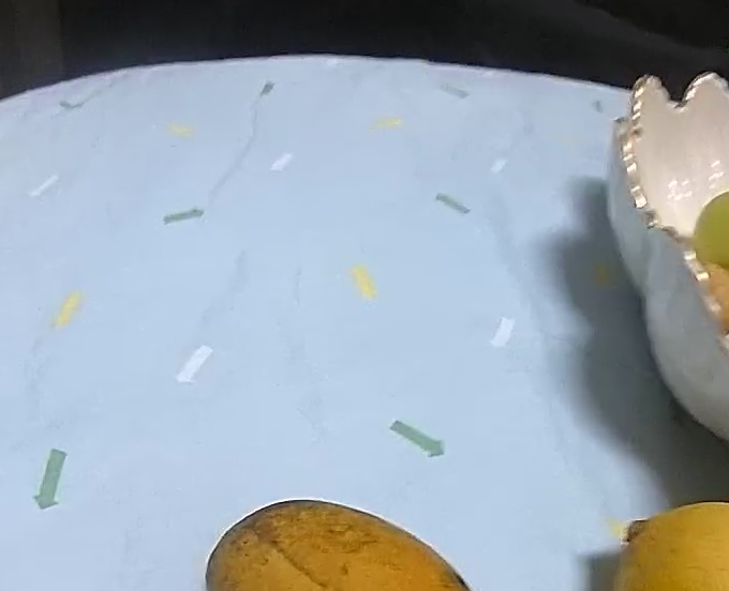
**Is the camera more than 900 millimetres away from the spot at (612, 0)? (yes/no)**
No.

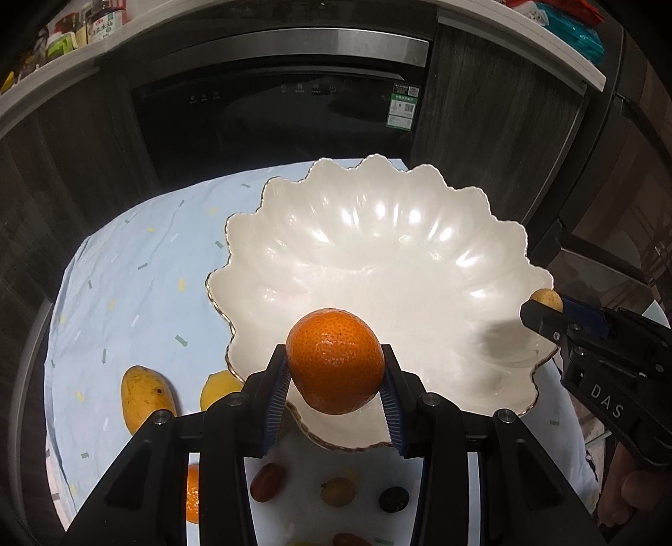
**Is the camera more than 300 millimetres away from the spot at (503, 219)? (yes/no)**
Yes.

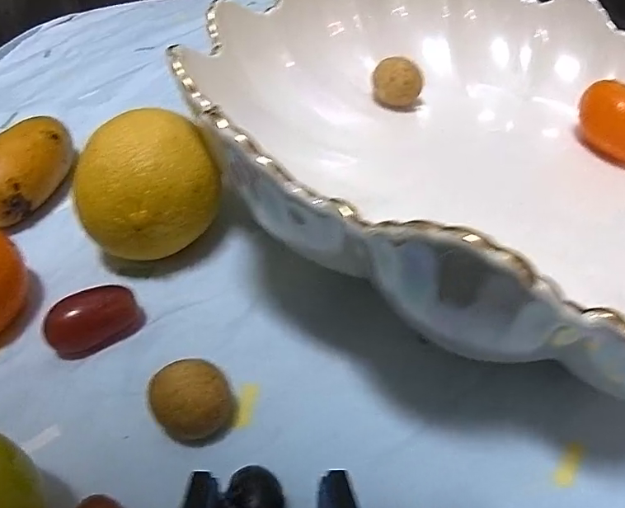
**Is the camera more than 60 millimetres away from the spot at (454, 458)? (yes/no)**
Yes.

